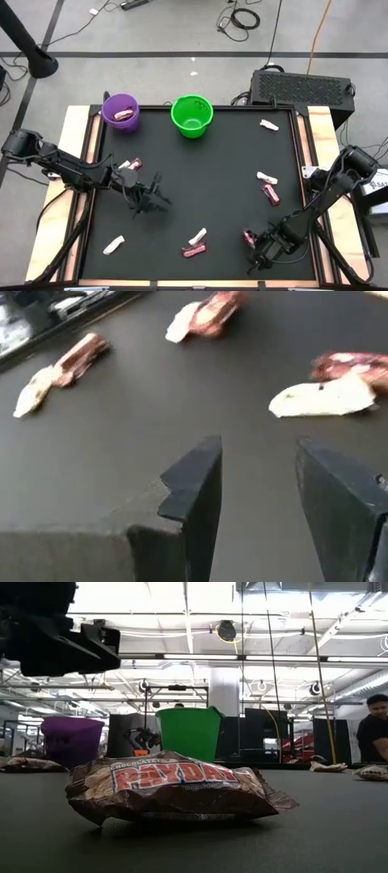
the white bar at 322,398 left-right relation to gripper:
Right.
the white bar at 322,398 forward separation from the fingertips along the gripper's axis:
14.7 centimeters.
